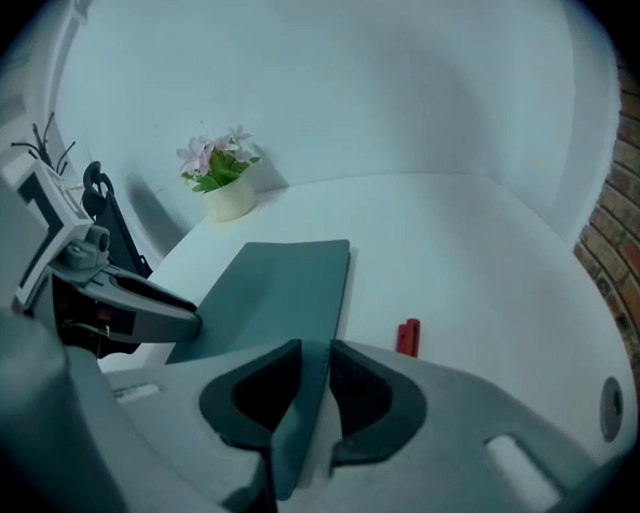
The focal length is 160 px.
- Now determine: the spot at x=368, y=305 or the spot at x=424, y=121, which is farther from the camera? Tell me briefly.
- The spot at x=424, y=121 is the farther one.
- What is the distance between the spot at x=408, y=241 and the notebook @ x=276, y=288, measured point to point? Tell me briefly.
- They're about 16.4 centimeters apart.
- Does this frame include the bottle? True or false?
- False.
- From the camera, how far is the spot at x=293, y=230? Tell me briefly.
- It's about 25.8 centimeters away.
